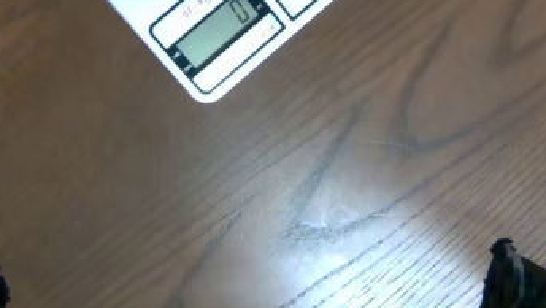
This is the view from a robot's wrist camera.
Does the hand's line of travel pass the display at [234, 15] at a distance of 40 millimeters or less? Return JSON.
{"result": true}
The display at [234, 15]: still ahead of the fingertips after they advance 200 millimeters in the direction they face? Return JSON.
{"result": true}
